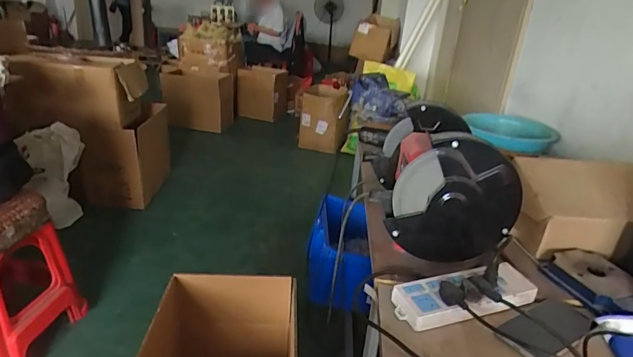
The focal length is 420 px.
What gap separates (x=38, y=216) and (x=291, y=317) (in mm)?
810

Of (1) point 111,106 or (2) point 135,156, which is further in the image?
(2) point 135,156

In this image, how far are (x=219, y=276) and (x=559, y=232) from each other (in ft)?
2.53

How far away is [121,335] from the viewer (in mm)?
1576

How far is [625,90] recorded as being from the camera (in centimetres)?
124.1

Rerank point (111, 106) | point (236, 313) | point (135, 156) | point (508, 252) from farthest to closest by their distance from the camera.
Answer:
point (135, 156)
point (111, 106)
point (236, 313)
point (508, 252)

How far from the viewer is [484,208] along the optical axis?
0.73 metres

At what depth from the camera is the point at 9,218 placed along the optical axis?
1.16 m

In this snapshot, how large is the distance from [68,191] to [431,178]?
2008 millimetres

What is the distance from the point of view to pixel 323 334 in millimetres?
1446

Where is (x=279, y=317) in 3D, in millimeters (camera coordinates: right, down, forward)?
(-101, 376, 1130)

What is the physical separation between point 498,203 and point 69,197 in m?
2.11

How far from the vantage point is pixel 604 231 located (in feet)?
2.72

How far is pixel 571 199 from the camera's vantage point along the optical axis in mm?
871

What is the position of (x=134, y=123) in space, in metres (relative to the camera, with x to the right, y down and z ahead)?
(-0.909, -0.273, 2.096)

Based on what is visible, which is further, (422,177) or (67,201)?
(67,201)

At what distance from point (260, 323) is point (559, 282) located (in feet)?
2.39

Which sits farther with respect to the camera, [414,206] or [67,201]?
[67,201]

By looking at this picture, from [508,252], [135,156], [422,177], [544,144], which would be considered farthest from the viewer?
[135,156]

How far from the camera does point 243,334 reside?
1149 millimetres

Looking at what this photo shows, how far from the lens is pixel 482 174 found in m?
0.70

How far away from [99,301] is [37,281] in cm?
24.4

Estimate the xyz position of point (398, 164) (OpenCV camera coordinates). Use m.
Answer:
(0.185, -0.032, 0.949)
